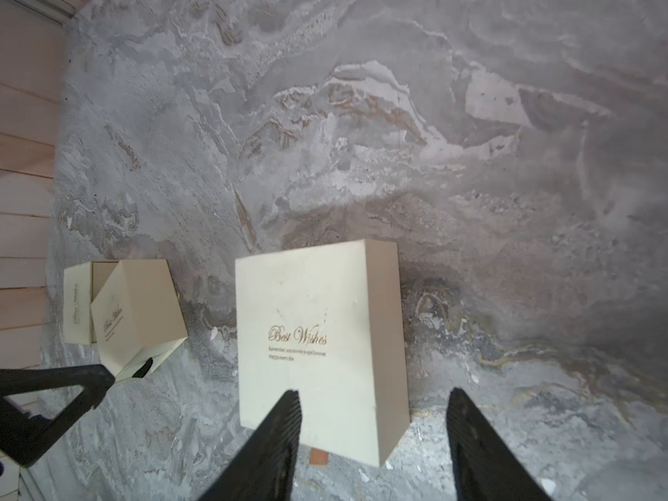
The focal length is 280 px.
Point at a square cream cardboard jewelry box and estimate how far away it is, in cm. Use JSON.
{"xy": [317, 298], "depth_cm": 14.1}
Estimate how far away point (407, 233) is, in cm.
15.7
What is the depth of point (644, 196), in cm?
11.0
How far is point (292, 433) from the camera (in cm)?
8.7
